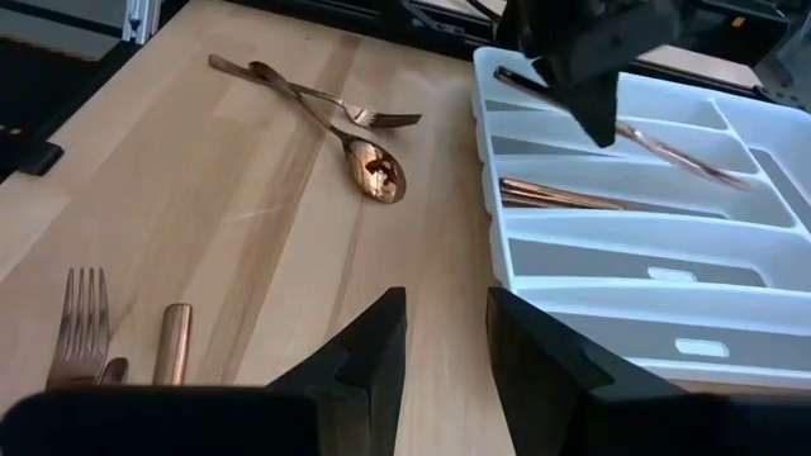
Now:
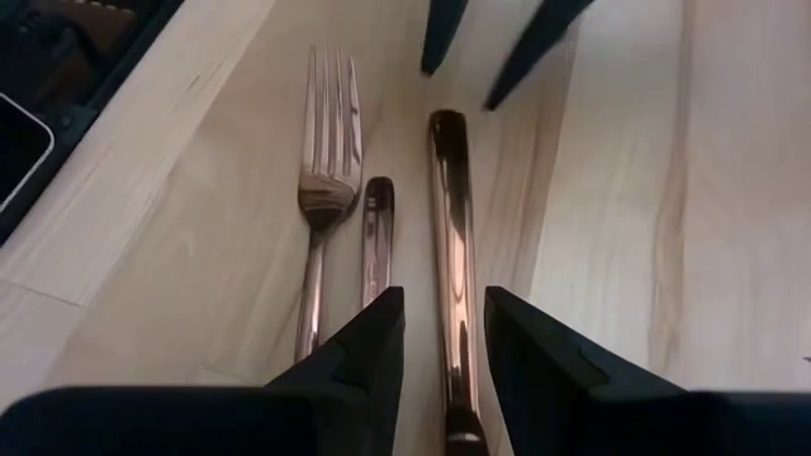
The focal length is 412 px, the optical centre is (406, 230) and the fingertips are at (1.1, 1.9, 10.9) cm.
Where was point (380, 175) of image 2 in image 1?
[120, 356]
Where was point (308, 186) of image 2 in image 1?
[60, 374]
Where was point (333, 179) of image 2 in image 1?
[82, 364]
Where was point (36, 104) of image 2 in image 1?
out of view
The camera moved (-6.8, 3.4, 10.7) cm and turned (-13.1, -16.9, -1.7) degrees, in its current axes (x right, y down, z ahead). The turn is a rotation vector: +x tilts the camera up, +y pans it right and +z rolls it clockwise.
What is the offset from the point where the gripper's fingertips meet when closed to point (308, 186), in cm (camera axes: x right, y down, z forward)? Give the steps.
Same point in image 1: (60, 374)
Lens distortion: small
Corrected for the turn = (60, 374) rotated by (13.1, 16.9, 1.7) degrees = (238, 253)
Disparity in x = 238 - 308 = -70 px
Pixels from centre = 238 - 406 = -168 px
Depth = (focal length × move right - pixels from centre × move ahead) / disparity = (412 × (-6.8) - (-168) × 10.7) / (-70) = (-2801.6 - (-1797.6)) / (-70) = -1004 / (-70) = 14.3 cm
Right of the camera = (x - centre x) × depth / focal length = (308 - 406) × 14.3 / 412 = -3.4 cm
Down from the camera = (y - centre y) × depth / focal length = (186 - 230) × 14.3 / 412 = -1.5 cm
From the fingertips = (right, down, depth) - fingertips = (-3.4, -1.5, 14.3) - (1.1, 1.9, 10.9) = (-4.5, -3.4, 3.4) cm
Would the fingertips close on that exact spot? no
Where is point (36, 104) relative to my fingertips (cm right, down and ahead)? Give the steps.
Same point in image 1: out of view, so can't triangulate
Depth ≈ 15.2 cm
Right of the camera ≈ -13.8 cm
Down from the camera ≈ -4.7 cm
From the fingertips = (right, down, depth) - fingertips = (-13.8, -4.7, 15.2) - (1.1, 1.9, 10.9) = (-14.9, -6.6, 4.3) cm
Would the fingertips close on that exact spot? no
